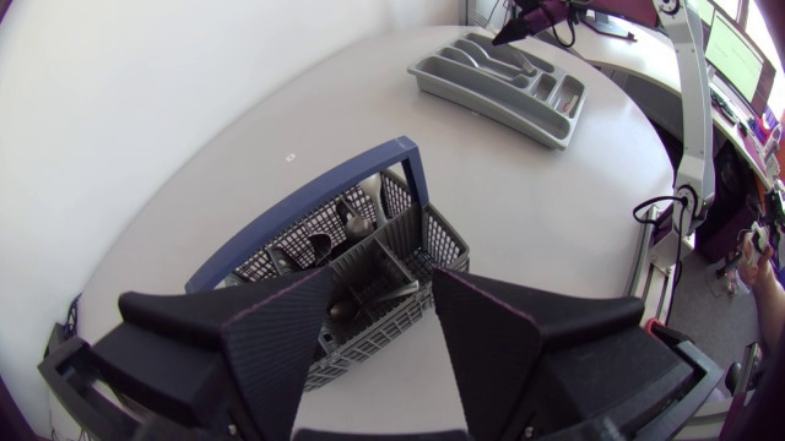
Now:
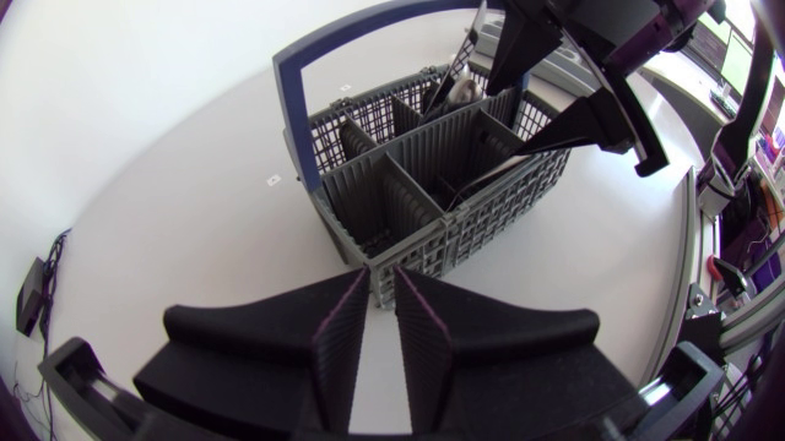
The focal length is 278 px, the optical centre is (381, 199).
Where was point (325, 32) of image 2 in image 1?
[206, 276]
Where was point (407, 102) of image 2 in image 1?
[319, 221]
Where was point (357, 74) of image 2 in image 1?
[302, 137]
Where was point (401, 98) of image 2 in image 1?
[312, 221]
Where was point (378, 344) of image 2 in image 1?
[319, 403]
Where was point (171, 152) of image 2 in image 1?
[153, 227]
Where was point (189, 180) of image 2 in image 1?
[172, 261]
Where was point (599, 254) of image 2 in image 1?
hidden
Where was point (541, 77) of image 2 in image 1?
[488, 117]
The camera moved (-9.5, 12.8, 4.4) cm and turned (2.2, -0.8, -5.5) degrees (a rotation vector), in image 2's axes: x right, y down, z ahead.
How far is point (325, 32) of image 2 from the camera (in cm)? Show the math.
Same point in image 1: (206, 276)
Lens distortion: too large to triangulate
Depth: about 11.5 cm
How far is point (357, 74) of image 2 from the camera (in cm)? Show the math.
Same point in image 1: (302, 137)
Lens distortion: too large to triangulate
Depth: about 51.1 cm
